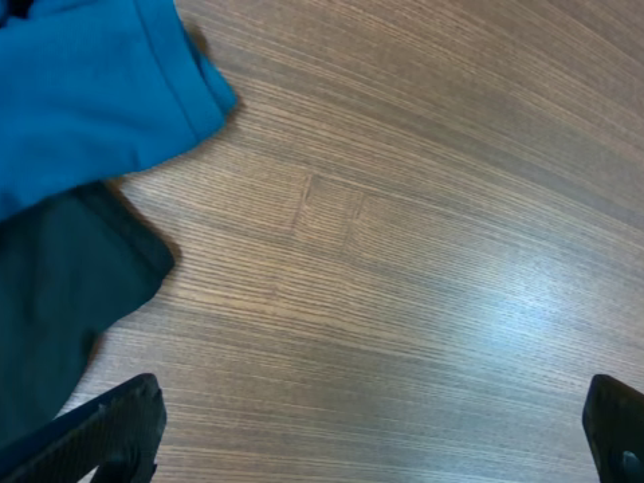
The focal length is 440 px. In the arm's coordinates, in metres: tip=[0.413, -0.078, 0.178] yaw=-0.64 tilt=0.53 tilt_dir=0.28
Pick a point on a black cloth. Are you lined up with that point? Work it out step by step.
Black cloth: pixel (69, 266)
Where the gripper would land: (273, 283)
Gap right in the picture: about -0.105 m
Gap up in the picture: about 0.015 m
Picture right, in the arm's axes = (cos(yaw), sin(yaw)) = (cos(-0.64), sin(-0.64)) = (0.802, -0.597)
Picture up, in the arm's axes = (-sin(yaw), cos(yaw)) = (0.597, 0.802)
Move = gap right * picture right + gap up * picture up = -0.105 * (0.802, -0.597) + 0.015 * (0.597, 0.802) = (-0.075, 0.075) m
Target = tip + move = (0.413, -0.078) + (-0.075, 0.075) = (0.338, -0.003) m
Length of the move = sqrt((-0.075)^2 + 0.075^2) = 0.106 m
Lined up (within 0.02 m)? 0.106 >= 0.02, so no
